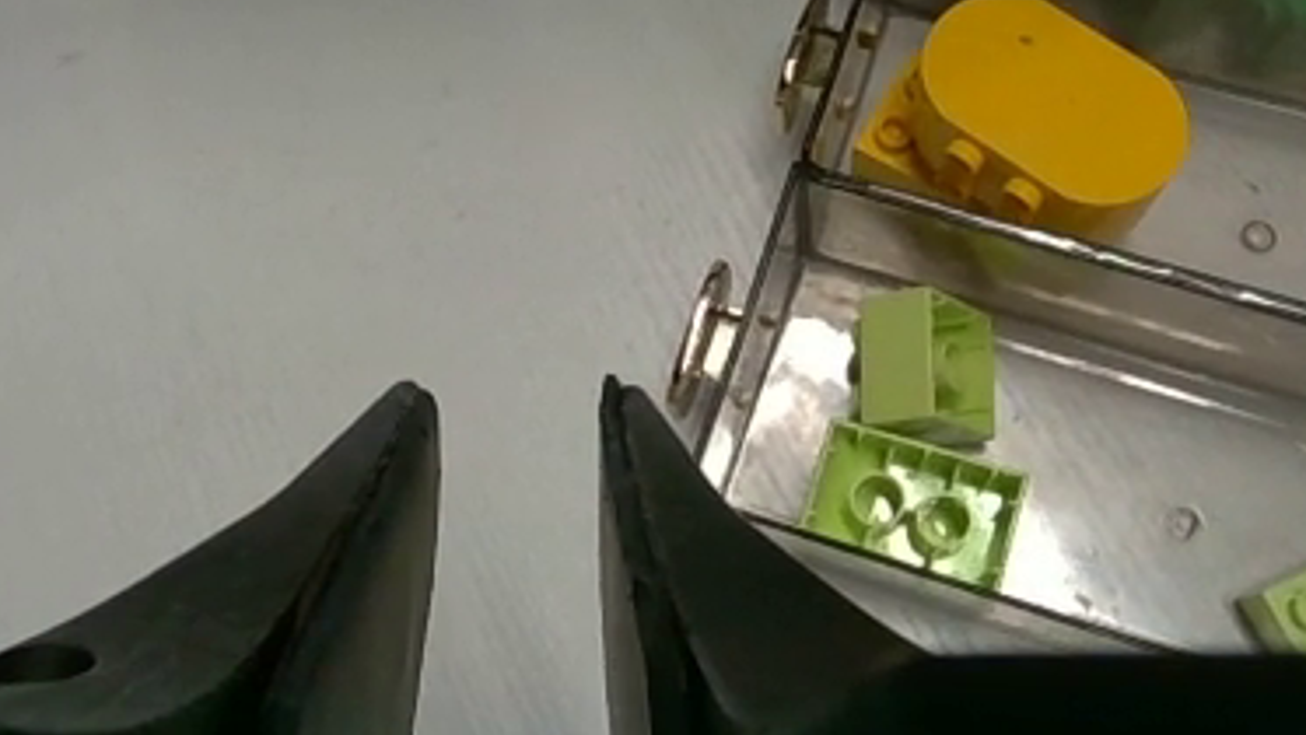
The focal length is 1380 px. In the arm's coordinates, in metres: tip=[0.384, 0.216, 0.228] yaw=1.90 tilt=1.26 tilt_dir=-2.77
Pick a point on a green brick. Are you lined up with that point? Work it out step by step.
Green brick: at (936, 509)
Going straight down, the gripper lands at: (653, 633)
Offset right in the picture ≈ 0.070 m
Offset up in the picture ≈ 0.027 m
Picture right, in the arm's axes = (cos(yaw), sin(yaw)) = (cos(1.90), sin(1.90)) = (-0.323, 0.946)
Picture up, in the arm's axes = (-sin(yaw), cos(yaw)) = (-0.946, -0.323)
Move = offset right · picture right + offset up · picture up = 0.070 · (-0.323, 0.946) + 0.027 · (-0.946, -0.323) = (-0.048, 0.057) m
Goal = tip + move = (0.384, 0.216) + (-0.048, 0.057) = (0.336, 0.273) m
Distance to move = √((-0.048)² + 0.057²) = 0.075 m
Lined up (within 0.02 m)? 0.075 ≥ 0.02, so no
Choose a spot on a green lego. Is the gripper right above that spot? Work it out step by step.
Green lego: at (919, 341)
Going straight down, the gripper lands at: (653, 633)
Offset right in the picture ≈ 0.066 m
Offset up in the picture ≈ 0.062 m
Picture right, in the arm's axes = (cos(yaw), sin(yaw)) = (cos(1.90), sin(1.90)) = (-0.323, 0.946)
Picture up, in the arm's axes = (-sin(yaw), cos(yaw)) = (-0.946, -0.323)
Move = offset right · picture right + offset up · picture up = 0.066 · (-0.323, 0.946) + 0.062 · (-0.946, -0.323) = (-0.080, 0.042) m
Goal = tip + move = (0.384, 0.216) + (-0.080, 0.042) = (0.304, 0.258) m
Distance to move = √((-0.080)² + 0.042²) = 0.090 m
Lined up (within 0.02 m)? 0.090 ≥ 0.02, so no
